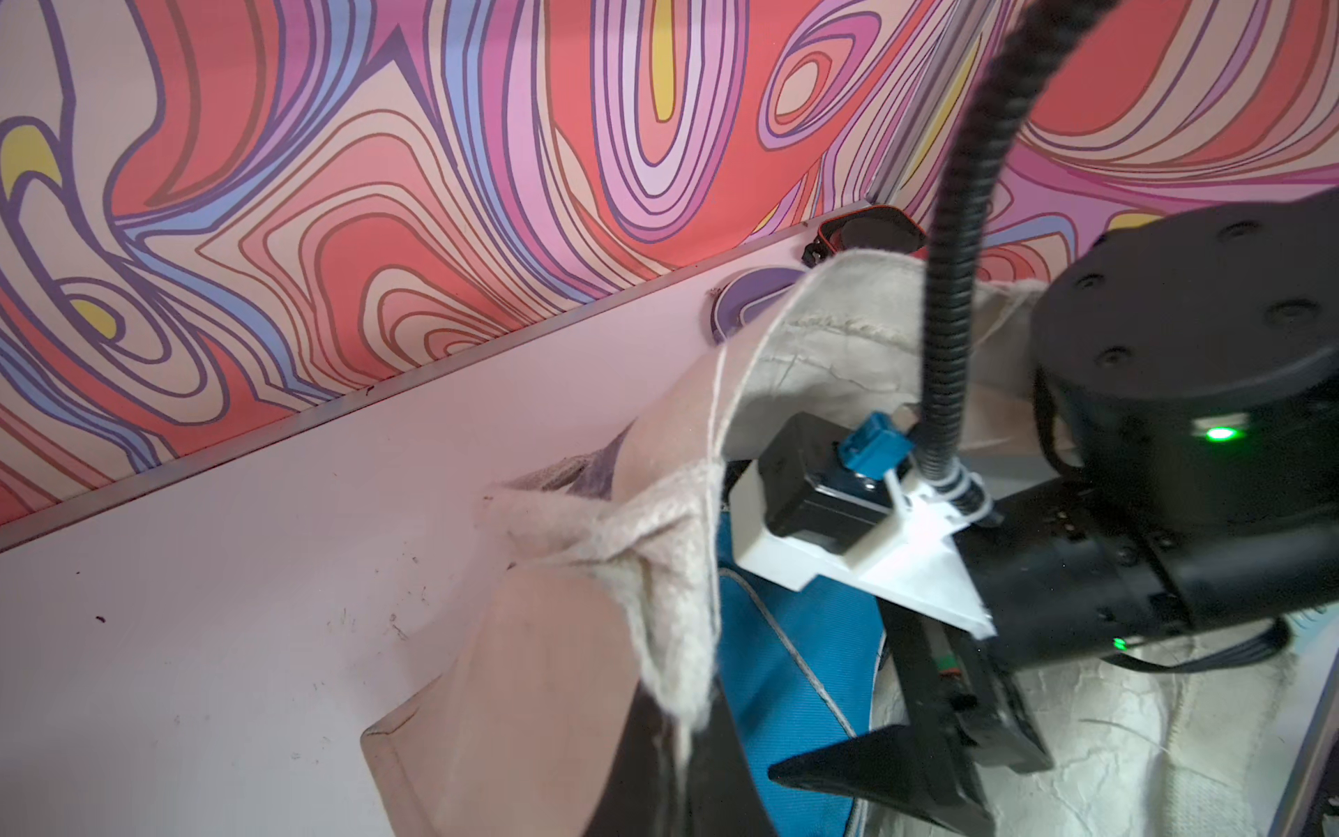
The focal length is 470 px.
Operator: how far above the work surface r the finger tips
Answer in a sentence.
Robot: The drop is 30.9 cm.
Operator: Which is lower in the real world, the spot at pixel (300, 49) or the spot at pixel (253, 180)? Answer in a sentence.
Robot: It's the spot at pixel (253, 180).
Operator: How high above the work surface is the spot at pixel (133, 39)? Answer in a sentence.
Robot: It's 27.2 cm up.
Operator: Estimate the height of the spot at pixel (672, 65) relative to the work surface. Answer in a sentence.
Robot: It's 21.7 cm up.
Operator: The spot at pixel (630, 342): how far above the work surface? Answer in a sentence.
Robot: It's 0.0 cm up.
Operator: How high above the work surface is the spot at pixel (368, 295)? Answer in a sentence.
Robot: It's 8.1 cm up.
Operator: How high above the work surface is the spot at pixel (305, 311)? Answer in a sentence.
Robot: It's 8.4 cm up.
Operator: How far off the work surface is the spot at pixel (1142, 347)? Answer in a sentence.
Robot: Its height is 34.7 cm.
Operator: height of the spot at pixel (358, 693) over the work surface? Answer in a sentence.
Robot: Its height is 0.0 cm.
